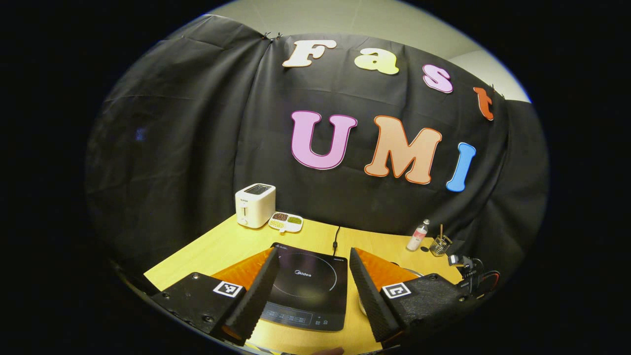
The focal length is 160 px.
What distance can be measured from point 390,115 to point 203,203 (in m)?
0.977

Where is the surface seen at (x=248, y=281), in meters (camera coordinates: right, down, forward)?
(-0.045, 0.076, 0.079)

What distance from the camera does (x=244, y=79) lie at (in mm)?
623

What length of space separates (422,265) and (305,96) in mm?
1011

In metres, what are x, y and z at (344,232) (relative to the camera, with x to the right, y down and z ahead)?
(0.138, 0.273, 0.706)

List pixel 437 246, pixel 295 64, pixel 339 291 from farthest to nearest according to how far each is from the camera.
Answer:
pixel 295 64, pixel 437 246, pixel 339 291

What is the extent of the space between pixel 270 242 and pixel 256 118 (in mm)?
676

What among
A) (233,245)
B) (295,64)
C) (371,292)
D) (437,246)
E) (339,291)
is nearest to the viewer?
(371,292)

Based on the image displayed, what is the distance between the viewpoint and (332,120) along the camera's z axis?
640 millimetres

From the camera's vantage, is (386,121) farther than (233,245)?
Yes

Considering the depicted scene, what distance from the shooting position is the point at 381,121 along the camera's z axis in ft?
1.905

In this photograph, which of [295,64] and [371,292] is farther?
[295,64]

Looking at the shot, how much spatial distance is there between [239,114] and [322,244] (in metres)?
0.815

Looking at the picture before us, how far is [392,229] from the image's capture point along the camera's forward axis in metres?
0.729

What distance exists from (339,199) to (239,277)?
26.38 inches

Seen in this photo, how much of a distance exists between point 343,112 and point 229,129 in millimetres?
556

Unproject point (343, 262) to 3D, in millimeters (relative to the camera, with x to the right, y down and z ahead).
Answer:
(89, 290, 433)

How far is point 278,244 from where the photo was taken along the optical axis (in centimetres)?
47.5

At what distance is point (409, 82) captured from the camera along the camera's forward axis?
1.659ft

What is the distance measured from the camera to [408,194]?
2.157 ft

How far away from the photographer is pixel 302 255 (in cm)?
44.5

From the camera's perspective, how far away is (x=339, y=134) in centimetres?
65.0
